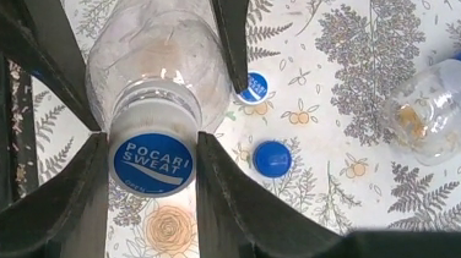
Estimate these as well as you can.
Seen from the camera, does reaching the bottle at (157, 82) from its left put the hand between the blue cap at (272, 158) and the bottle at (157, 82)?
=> no
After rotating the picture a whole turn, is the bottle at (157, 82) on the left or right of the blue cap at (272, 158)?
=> left
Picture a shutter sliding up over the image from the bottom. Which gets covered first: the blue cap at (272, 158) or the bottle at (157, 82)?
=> the blue cap
